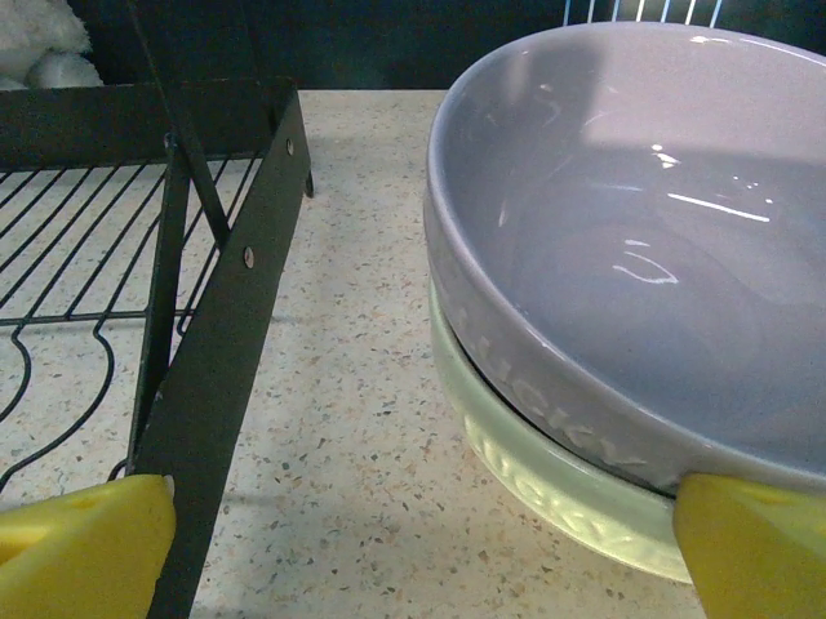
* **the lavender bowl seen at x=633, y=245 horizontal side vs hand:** right
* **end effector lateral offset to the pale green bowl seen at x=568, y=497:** right: 0.031 meters
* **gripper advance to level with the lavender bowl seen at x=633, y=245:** 0.110 meters
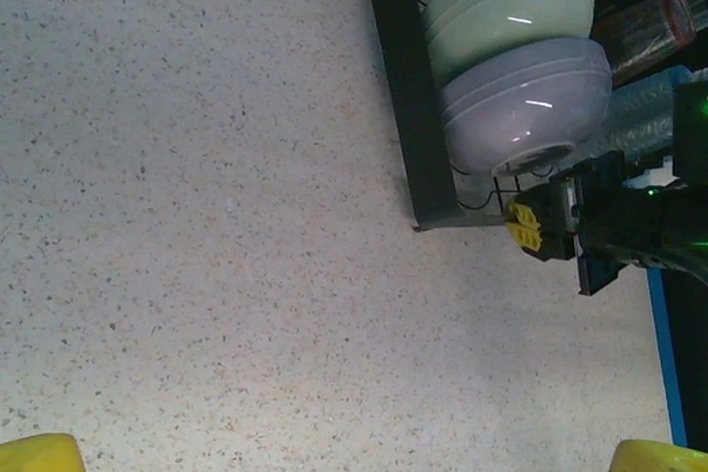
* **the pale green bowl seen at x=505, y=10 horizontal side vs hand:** right
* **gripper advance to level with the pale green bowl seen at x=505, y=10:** 0.390 meters
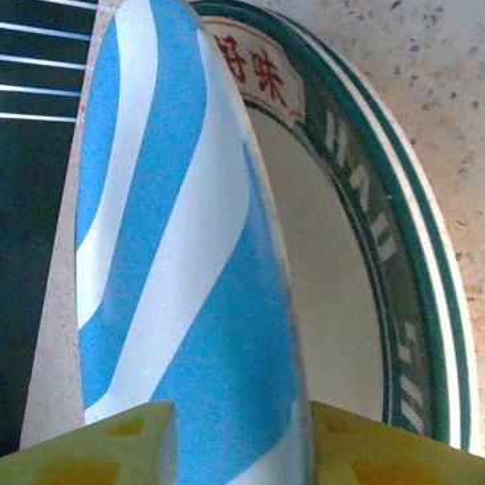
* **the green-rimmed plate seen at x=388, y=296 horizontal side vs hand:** right
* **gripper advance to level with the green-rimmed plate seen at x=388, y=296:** 0.021 meters
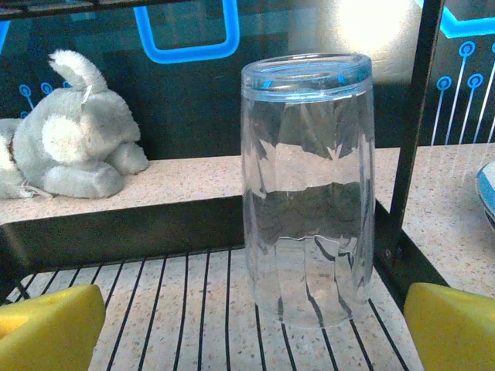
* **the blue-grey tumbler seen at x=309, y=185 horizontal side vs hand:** right
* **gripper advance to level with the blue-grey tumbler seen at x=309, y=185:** 0.064 meters
